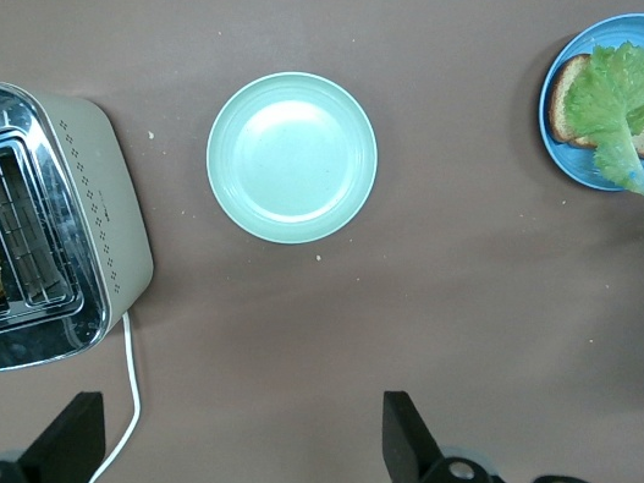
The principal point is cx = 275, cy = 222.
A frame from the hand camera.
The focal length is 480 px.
In the camera's frame, with x right, y up, z forward, what is the (x, y, z) position of the lettuce in centimeters?
(36.5, 13.2, 50.9)
What is the position of the toaster in centimeters, measured from the camera along the axes x right, y up, z forward?
(-20.0, 5.6, 39.3)
